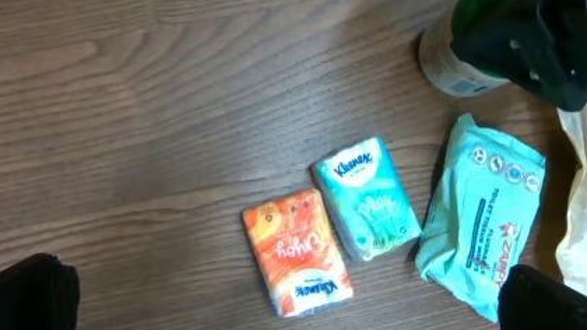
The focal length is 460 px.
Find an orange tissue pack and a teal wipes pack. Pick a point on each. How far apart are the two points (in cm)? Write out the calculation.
Orange tissue pack: at (288, 225), depth ≈ 29.3 cm
Teal wipes pack: at (484, 204), depth ≈ 31.4 cm
Gap across the image ≈ 13.6 cm
Depth gap = 31.4 - 29.3 = 2.1 cm
Straight-line distance = √(gap across the image² + depth gap²) = √(13.6² + 2.1²) = 13.8 cm
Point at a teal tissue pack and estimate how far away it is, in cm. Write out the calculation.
Position in the image: (357, 176)
Edges: (345, 150), (388, 250)
Size in pixels = √((388 - 345)² + (250 - 150)²) = 109 px
Real size ≈ 7.2 cm
Distance from the camera = focal length × real size / size in pixels = 460 × 7.2 / 109 = 30.4 cm
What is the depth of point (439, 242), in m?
0.311
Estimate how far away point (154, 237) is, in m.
0.314
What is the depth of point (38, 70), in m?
0.323
